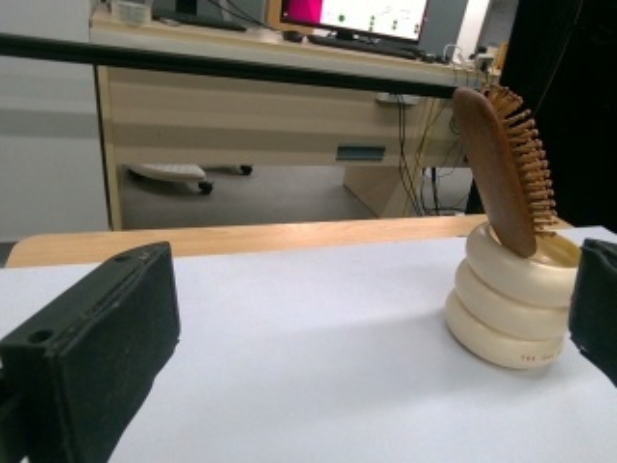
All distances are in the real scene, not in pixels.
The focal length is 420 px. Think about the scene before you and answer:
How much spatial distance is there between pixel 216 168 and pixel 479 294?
209.1 centimetres

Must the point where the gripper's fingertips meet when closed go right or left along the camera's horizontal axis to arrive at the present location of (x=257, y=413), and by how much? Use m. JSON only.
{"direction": "left", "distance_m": 0.049}

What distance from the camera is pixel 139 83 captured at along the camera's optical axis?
4.213 ft

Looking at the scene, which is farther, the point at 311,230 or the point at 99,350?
the point at 311,230

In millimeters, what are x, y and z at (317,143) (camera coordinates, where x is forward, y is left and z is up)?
(1587, -35, 332)

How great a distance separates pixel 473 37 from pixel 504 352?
16.541 feet

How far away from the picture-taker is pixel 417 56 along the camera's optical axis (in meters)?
1.68

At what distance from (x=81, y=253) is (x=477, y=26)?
506.2cm

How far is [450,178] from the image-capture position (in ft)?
6.91

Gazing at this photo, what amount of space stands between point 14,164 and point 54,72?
0.30 metres

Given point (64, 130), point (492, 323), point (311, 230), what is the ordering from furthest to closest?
1. point (64, 130)
2. point (311, 230)
3. point (492, 323)

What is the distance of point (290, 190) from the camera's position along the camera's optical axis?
217.6 cm

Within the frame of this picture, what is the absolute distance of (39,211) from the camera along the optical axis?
4.382 ft

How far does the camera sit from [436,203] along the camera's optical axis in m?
2.10

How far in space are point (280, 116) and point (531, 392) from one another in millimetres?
1306

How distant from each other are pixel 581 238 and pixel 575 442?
0.41 meters

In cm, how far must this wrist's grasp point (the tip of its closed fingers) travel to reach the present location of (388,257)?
37.3

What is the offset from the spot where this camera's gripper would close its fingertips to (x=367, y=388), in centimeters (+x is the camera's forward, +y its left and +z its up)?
(19.0, -2.8, -10.7)

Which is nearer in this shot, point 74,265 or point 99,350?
point 99,350

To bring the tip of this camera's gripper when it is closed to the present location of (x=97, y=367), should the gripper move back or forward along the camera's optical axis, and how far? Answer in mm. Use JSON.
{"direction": "back", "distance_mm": 47}

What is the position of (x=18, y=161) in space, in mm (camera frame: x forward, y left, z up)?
(1246, 836, 203)

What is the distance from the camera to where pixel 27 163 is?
4.119 feet

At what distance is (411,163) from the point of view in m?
1.76

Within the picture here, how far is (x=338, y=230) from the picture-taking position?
0.56 metres

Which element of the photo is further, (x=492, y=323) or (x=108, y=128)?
(x=108, y=128)

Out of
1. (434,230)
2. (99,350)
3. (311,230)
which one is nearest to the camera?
(99,350)

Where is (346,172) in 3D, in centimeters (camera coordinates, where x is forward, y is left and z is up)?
(230.7, -21.1, 32.4)
